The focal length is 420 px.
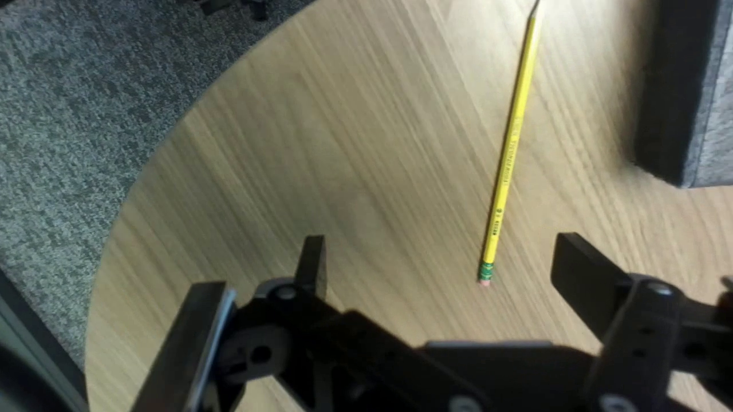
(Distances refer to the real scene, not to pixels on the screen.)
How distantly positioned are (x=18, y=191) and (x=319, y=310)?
1340 millimetres

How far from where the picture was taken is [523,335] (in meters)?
0.33

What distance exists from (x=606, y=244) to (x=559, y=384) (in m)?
0.24

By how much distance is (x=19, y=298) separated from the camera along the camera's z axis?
122.6 centimetres

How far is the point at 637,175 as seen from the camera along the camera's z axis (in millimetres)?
274

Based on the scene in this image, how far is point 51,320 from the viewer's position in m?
1.26

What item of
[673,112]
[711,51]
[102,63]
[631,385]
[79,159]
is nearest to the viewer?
[631,385]

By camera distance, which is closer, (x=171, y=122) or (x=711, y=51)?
(x=711, y=51)

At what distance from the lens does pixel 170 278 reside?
1.114 feet

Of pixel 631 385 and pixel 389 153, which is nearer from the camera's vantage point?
pixel 631 385

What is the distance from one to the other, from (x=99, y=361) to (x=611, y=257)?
43.5 centimetres

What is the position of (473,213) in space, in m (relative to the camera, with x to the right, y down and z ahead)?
(0.075, 0.004, 0.295)

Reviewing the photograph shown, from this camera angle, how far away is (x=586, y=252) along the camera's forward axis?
0.14 m

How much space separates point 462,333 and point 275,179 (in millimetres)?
190

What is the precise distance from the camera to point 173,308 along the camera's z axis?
1.152 ft

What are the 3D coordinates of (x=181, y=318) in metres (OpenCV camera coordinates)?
(-0.045, 0.027, 0.103)

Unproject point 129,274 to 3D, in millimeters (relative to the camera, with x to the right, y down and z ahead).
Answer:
(-193, 55, 343)

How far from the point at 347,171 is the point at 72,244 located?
1.18 m

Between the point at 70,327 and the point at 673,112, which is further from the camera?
the point at 70,327

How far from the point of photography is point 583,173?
0.911ft

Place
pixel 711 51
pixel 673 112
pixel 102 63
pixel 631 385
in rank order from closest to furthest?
pixel 631 385 → pixel 711 51 → pixel 673 112 → pixel 102 63

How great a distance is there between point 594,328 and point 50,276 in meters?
1.45

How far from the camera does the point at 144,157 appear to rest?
1.04 metres
